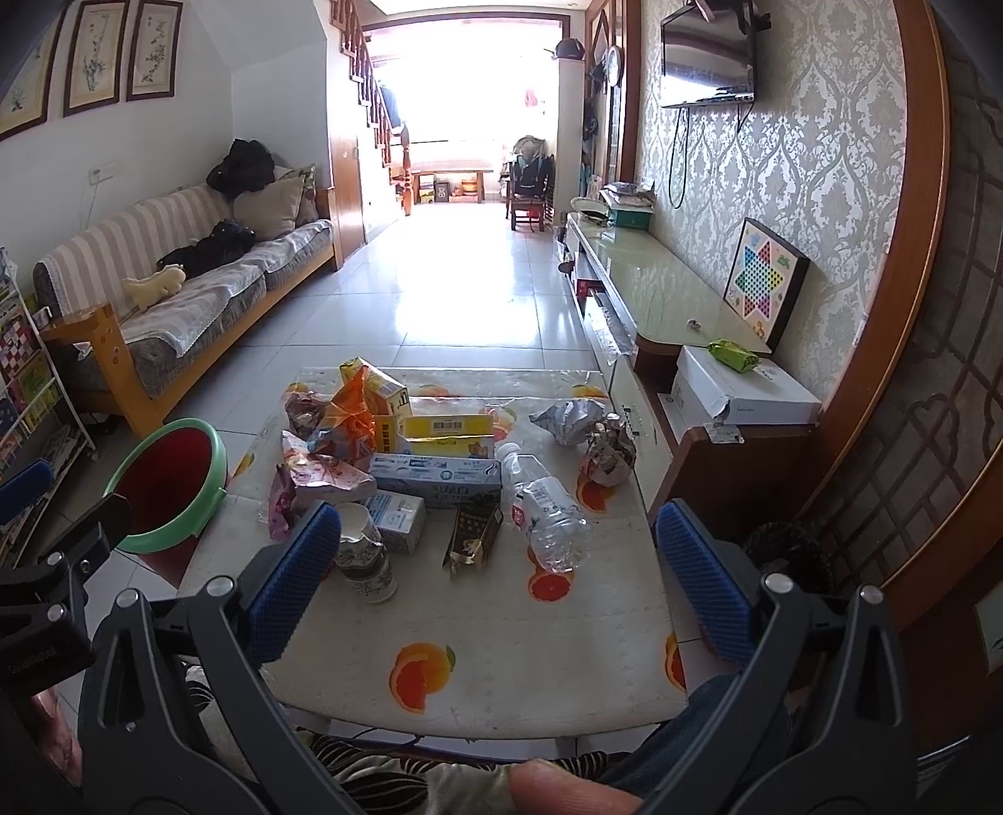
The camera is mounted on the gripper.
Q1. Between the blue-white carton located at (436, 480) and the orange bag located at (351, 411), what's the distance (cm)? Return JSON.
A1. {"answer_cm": 13}

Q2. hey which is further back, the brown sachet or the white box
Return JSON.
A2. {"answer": "white box"}

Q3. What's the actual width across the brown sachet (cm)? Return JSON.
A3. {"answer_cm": 5}

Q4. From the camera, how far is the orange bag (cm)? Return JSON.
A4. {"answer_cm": 42}

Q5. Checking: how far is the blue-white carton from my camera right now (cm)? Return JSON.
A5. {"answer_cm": 40}

